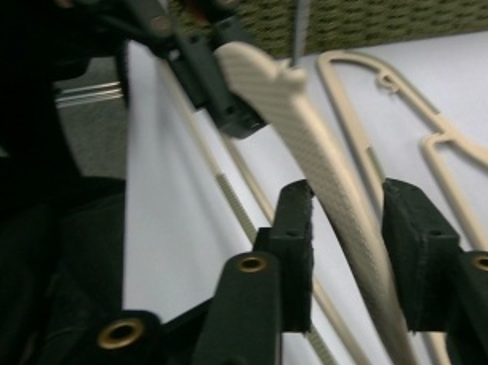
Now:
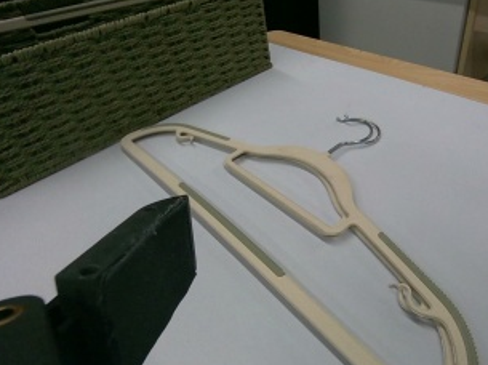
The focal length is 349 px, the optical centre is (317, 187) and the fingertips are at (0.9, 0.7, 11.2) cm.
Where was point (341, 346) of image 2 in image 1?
out of view
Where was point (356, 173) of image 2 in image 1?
out of view
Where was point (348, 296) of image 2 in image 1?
out of view
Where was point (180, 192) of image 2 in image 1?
[365, 159]
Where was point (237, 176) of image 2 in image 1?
[432, 169]
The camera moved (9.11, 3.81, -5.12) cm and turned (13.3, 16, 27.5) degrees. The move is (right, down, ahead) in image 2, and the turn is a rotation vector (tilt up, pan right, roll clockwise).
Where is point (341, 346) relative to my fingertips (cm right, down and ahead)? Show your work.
Same point in image 1: out of view, so can't triangulate
Estimated depth ≈ 21.2 cm
Right of the camera = (x - centre x) · depth / focal length = (341 - 317) · 21.2 / 349 = 1.5 cm
Down from the camera = (y - centre y) · depth / focal length = (346 - 187) · 21.2 / 349 = 9.7 cm
Offset = (right, down, depth) - fingertips = (1.5, 9.7, 21.2) - (0.9, 0.7, 11.2) = (0.6, 9.0, 10.0) cm
Is that point where the fingertips would close? no
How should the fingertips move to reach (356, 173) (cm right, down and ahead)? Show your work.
Same point in image 1: out of view, so can't triangulate
Estimated depth ≈ 33.2 cm
Right of the camera = (x - centre x) · depth / focal length = (356 - 317) · 33.2 / 349 = 3.7 cm
Down from the camera = (y - centre y) · depth / focal length = (173 - 187) · 33.2 / 349 = -1.3 cm
Offset = (right, down, depth) - fingertips = (3.7, -1.3, 33.2) - (0.9, 0.7, 11.2) = (2.8, -2.0, 22.0) cm
Is that point where the fingertips would close? no
